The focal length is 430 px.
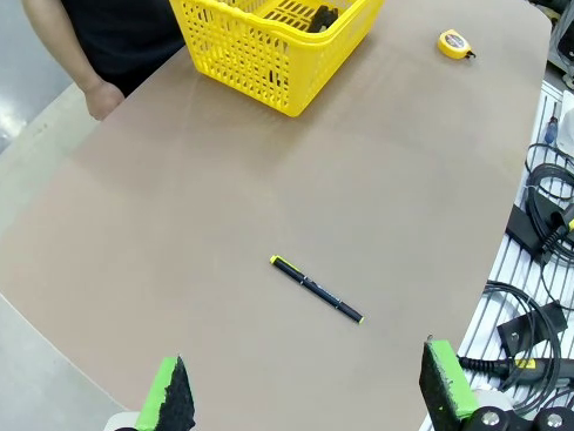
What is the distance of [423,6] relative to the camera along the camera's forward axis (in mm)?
794

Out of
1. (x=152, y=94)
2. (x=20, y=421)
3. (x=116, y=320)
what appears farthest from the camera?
(x=20, y=421)

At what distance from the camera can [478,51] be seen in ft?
2.454

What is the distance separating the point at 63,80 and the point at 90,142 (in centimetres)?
156.7

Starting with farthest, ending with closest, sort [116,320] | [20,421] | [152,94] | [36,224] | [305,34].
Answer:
[20,421], [152,94], [36,224], [116,320], [305,34]

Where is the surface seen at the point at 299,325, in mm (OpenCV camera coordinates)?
(15, 129, 488)

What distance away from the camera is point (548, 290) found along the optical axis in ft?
2.253

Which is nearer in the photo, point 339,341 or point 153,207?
point 339,341

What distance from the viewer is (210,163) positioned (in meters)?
0.577

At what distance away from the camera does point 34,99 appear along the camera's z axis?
68.92 inches

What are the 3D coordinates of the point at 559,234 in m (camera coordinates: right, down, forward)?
(0.521, 0.032, 0.699)

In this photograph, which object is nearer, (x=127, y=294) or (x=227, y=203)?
(x=127, y=294)

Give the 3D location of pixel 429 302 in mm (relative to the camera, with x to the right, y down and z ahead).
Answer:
(181, 109, 513)

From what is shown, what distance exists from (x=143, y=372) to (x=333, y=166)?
0.368 meters

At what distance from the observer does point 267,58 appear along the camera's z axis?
20.09 inches

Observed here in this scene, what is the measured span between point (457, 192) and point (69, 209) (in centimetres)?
54.9

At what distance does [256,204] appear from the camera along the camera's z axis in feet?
1.818

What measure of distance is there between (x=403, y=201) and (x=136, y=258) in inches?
14.27

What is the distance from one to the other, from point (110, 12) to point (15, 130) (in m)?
1.354

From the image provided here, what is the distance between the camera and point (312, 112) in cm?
63.1

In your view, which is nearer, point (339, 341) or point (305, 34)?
point (305, 34)

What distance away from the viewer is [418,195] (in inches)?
22.92

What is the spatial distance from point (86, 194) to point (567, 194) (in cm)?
92.3
